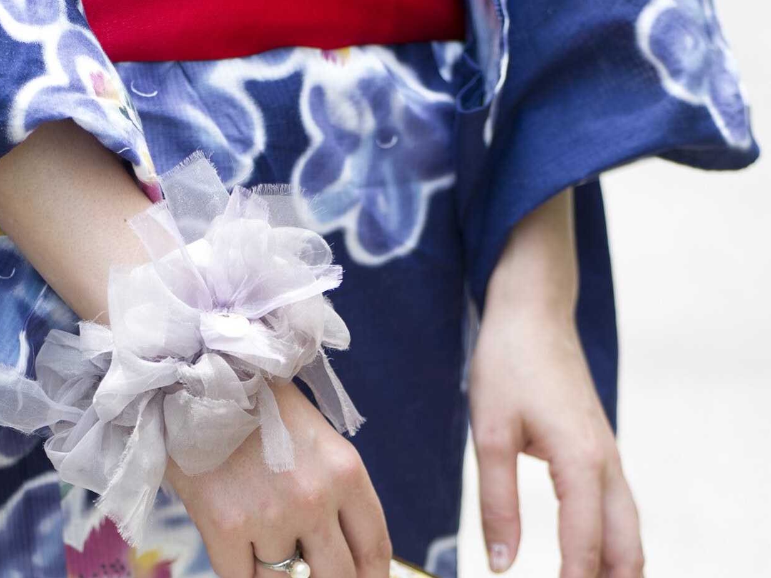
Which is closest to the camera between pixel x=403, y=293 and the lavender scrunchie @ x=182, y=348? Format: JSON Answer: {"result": "lavender scrunchie @ x=182, y=348"}
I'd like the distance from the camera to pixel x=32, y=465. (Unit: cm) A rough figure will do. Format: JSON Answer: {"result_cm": 68}
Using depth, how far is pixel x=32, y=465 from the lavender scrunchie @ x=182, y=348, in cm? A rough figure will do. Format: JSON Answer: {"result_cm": 12}
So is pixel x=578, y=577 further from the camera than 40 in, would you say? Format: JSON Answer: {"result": false}
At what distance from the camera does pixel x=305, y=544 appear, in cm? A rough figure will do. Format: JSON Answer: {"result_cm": 62}
